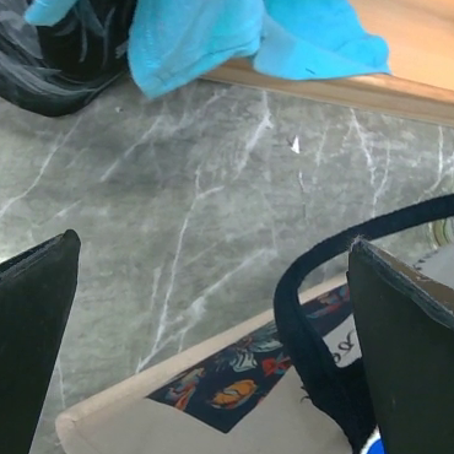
(1) Which sits nearest the claw tips: the black strap or the canvas bag at column 176, row 430?
Solution: the black strap
